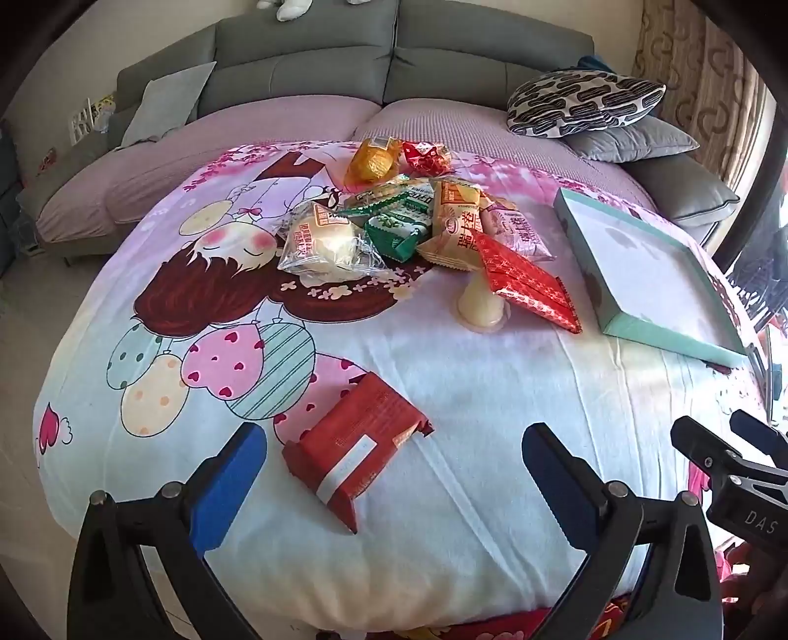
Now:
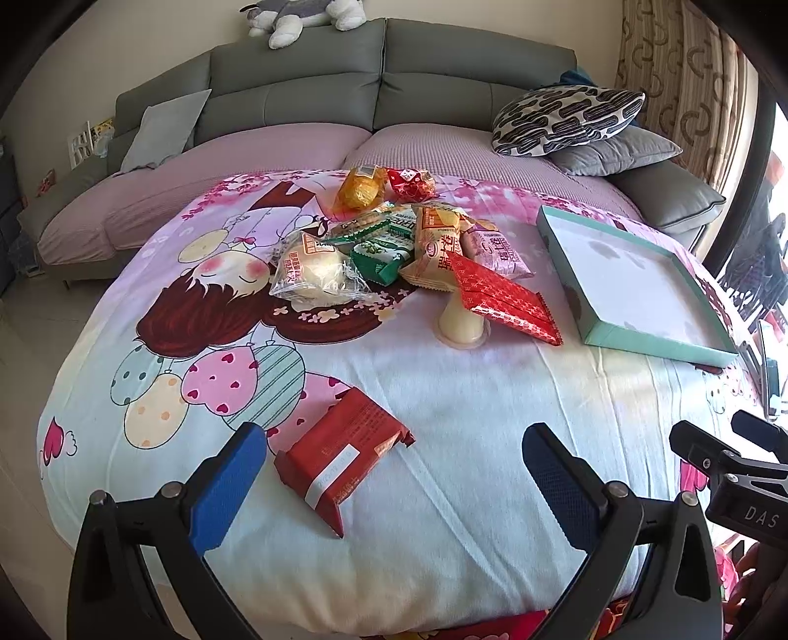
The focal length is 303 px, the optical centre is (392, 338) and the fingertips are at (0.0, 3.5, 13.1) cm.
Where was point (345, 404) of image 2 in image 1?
[361, 391]
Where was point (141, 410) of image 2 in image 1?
[139, 394]
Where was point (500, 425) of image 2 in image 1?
[521, 415]
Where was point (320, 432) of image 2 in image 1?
[334, 422]
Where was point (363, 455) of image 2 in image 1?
[380, 447]
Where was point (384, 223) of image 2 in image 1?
[402, 196]
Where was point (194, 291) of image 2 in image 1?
[195, 265]
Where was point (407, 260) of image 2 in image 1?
[425, 236]
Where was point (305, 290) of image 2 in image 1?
[316, 265]
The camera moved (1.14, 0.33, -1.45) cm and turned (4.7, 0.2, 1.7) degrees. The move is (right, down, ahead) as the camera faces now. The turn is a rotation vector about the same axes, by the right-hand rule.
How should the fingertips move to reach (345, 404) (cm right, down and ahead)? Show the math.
Same point in image 1: (361, 391)
Lens distortion: too large to triangulate
Depth ≈ 17.3 cm
Right of the camera ≈ -2.8 cm
Down from the camera ≈ 3.9 cm
Offset = (right, down, depth) − fingertips = (-2.8, 3.9, 17.3) − (0.0, 3.5, 13.1) = (-2.8, 0.4, 4.2) cm
Would closing now pinch that exact spot? no
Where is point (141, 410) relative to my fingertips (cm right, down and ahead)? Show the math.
Same point in image 1: (139, 394)
Lens distortion: too large to triangulate
Depth ≈ 16.7 cm
Right of the camera ≈ -19.2 cm
Down from the camera ≈ 5.5 cm
Offset = (right, down, depth) − fingertips = (-19.2, 5.5, 16.7) − (0.0, 3.5, 13.1) = (-19.2, 2.0, 3.6) cm
Would closing now pinch that exact spot? no
